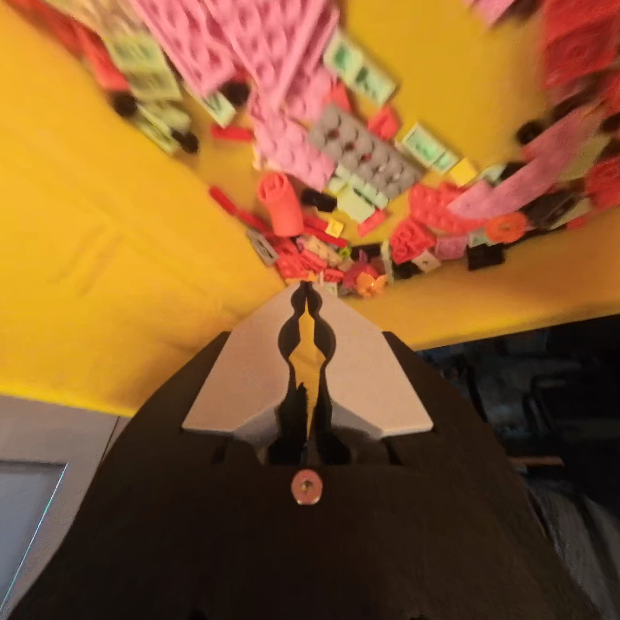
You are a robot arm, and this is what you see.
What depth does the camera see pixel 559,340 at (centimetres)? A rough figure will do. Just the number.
40

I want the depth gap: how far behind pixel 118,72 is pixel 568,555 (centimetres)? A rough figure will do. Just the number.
13

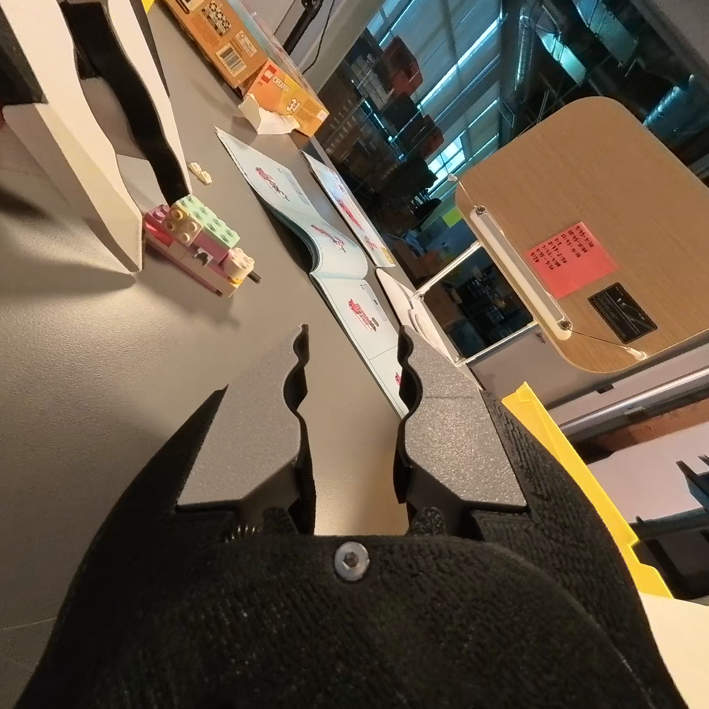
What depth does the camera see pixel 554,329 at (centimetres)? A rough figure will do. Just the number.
38

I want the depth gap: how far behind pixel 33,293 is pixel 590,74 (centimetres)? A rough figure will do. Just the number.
309

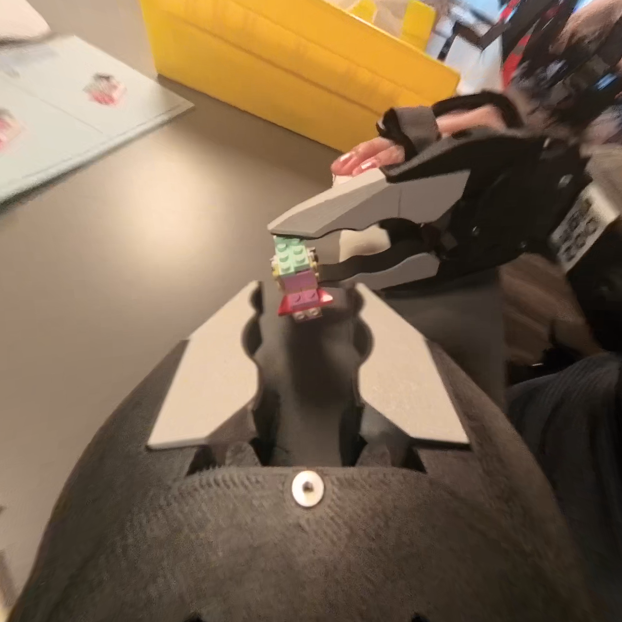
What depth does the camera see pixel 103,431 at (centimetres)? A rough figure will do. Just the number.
6

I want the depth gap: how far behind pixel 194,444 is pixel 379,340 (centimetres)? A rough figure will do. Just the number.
3

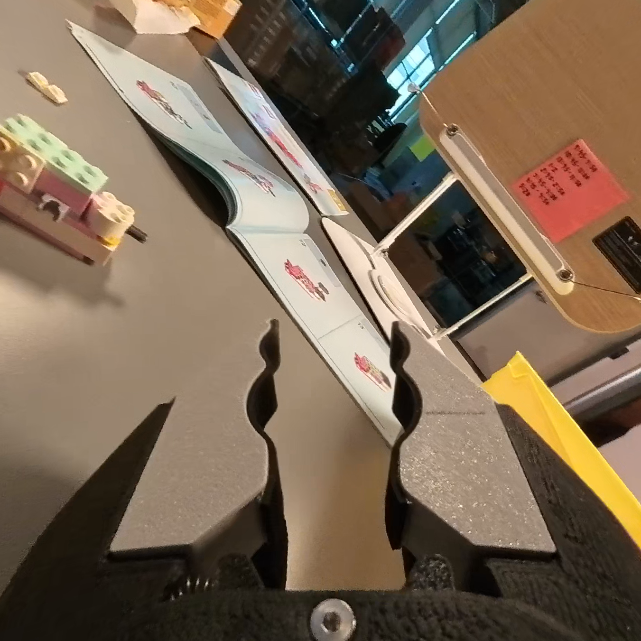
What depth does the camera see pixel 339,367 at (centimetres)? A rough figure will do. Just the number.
28

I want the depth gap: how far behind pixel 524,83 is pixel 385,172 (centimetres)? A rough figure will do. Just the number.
447

